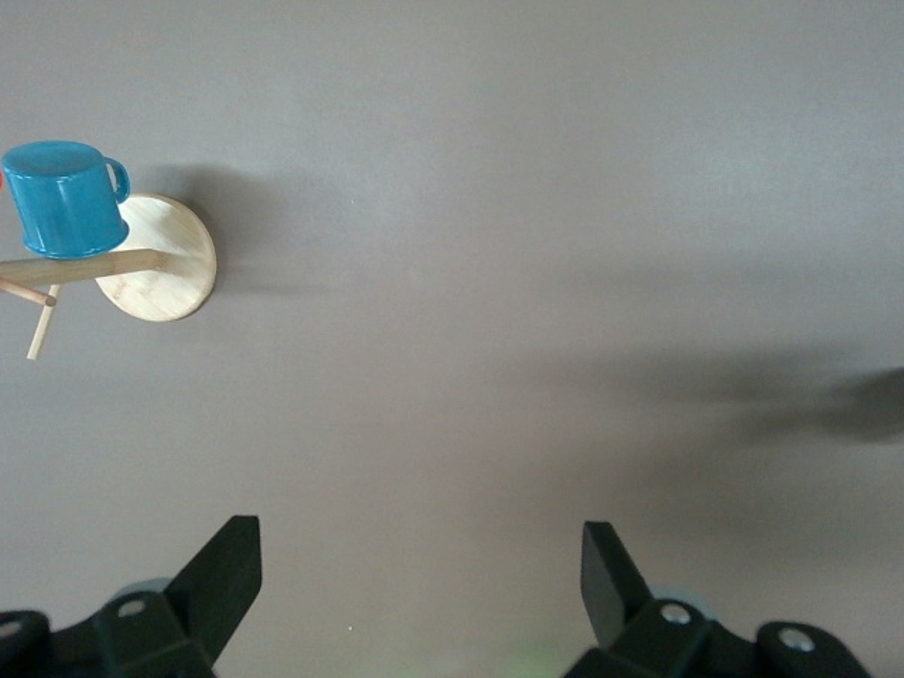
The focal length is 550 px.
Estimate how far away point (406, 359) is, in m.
0.59
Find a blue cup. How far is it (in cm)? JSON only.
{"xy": [67, 198], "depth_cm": 41.2}
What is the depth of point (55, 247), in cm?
42.5
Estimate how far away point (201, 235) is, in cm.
55.5
